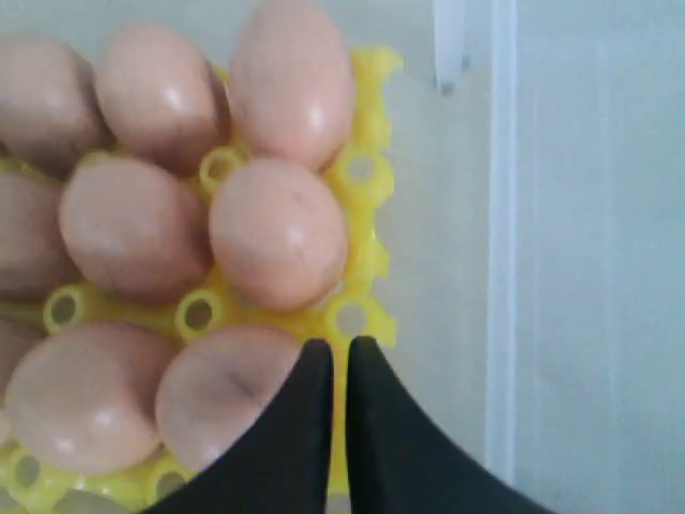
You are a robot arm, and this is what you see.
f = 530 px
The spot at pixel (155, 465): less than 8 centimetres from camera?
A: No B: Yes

A

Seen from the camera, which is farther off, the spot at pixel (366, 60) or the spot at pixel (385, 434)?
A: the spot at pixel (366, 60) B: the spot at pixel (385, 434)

A

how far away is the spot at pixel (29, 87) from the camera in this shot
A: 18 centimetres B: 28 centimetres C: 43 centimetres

A

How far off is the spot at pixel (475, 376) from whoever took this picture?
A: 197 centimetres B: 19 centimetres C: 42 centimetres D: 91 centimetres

B

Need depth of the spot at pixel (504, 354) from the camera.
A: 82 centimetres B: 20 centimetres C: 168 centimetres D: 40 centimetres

B

